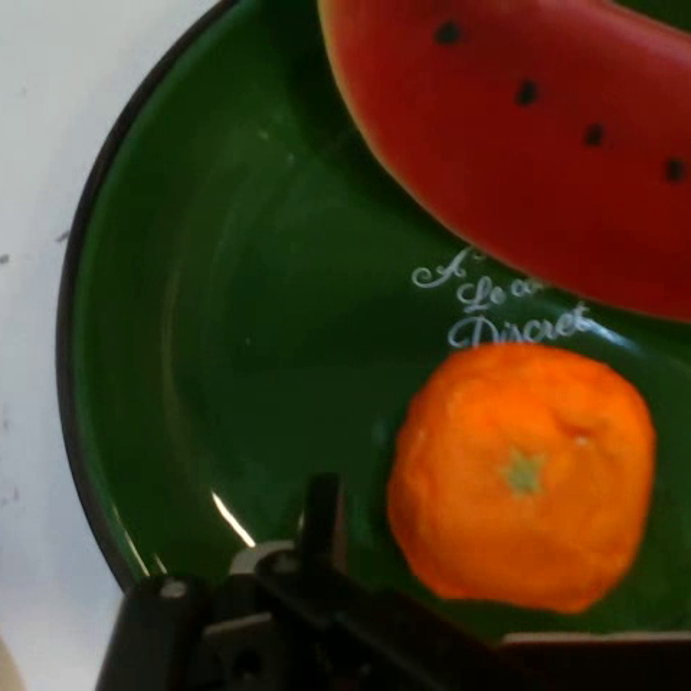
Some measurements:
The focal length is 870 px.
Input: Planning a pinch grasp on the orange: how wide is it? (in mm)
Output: 56 mm
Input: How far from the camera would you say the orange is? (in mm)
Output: 184 mm
